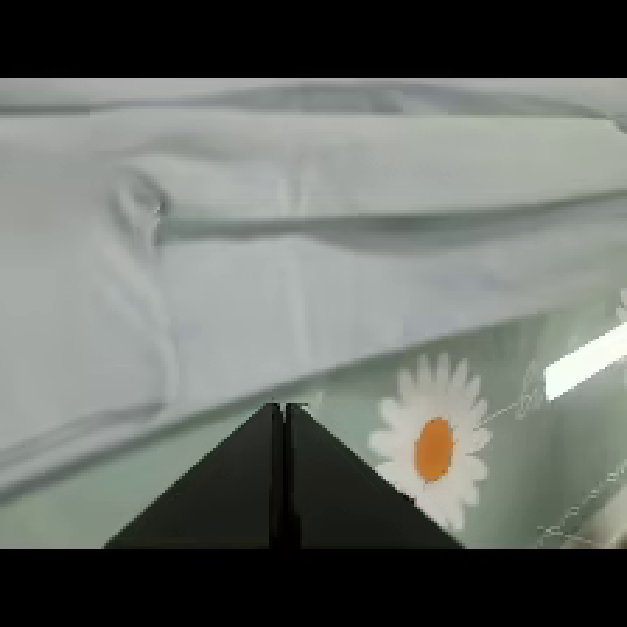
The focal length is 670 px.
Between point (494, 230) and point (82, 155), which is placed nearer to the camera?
point (82, 155)

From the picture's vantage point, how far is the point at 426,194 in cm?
41.4

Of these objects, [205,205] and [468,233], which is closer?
[205,205]

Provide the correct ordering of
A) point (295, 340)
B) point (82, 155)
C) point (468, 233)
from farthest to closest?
1. point (468, 233)
2. point (295, 340)
3. point (82, 155)

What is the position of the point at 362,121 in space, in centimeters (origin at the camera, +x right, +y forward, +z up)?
(3.9, 37.1, 11.2)

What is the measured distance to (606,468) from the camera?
0.59 meters

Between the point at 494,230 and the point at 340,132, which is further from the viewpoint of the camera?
the point at 494,230

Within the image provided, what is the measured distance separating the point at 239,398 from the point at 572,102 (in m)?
0.40

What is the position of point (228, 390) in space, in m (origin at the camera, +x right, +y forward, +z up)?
(-0.030, 0.314, -0.031)

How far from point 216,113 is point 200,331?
10.0cm

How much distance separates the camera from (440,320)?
1.393ft

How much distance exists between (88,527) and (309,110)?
0.23 meters

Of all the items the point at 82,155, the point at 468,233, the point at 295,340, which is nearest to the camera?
the point at 82,155

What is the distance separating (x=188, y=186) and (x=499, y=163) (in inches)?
10.31

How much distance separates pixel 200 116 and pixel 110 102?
43 millimetres

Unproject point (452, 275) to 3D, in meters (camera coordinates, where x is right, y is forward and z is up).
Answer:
(0.103, 0.433, 0.031)

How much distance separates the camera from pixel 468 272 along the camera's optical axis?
1.461 ft

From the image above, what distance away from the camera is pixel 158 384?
0.950 feet

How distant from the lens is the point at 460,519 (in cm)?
44.2

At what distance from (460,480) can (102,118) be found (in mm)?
314

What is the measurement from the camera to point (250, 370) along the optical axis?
0.32 meters

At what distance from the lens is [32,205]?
0.827ft

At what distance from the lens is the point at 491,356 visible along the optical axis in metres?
0.47
